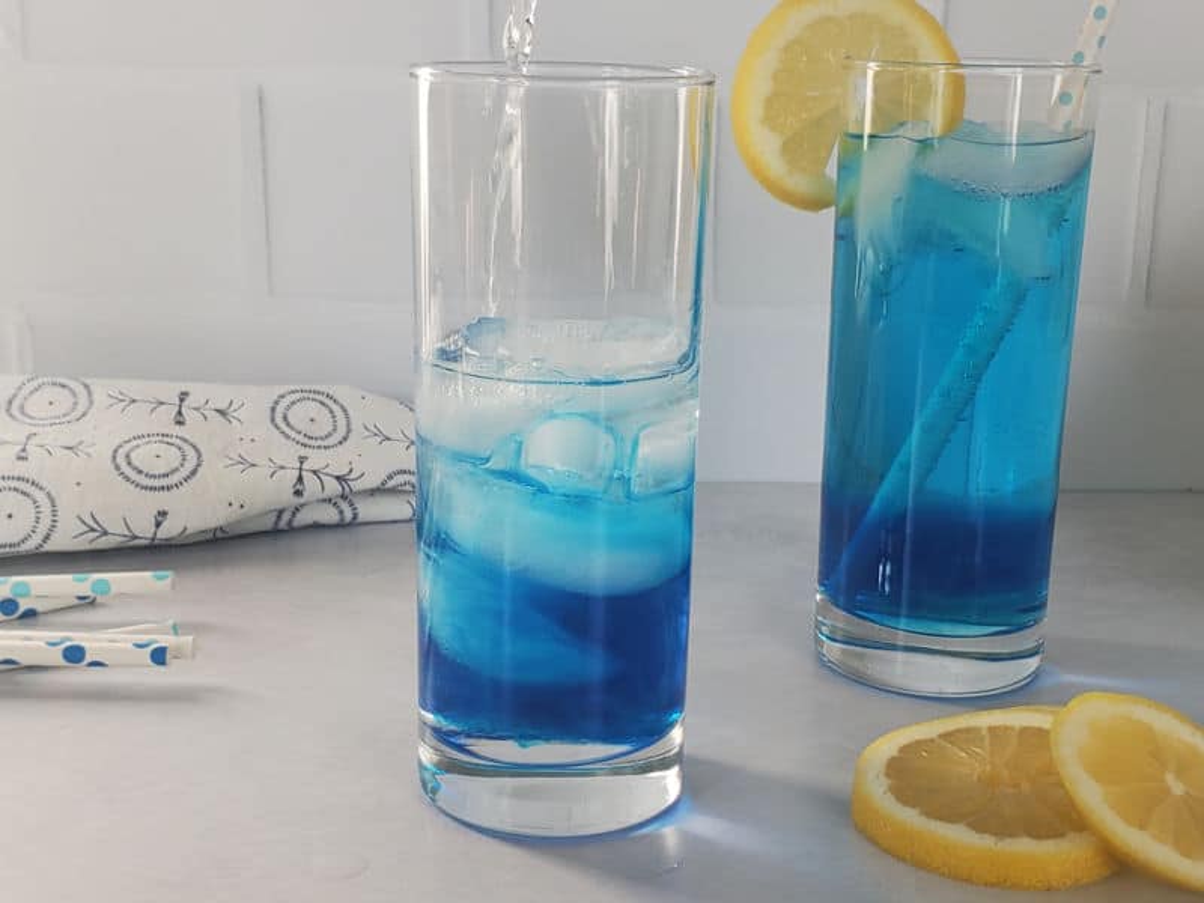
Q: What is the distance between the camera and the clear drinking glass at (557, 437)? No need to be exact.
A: 51 centimeters
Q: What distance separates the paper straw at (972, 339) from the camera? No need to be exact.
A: 59 centimeters
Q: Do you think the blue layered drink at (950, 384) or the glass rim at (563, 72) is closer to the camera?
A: The glass rim
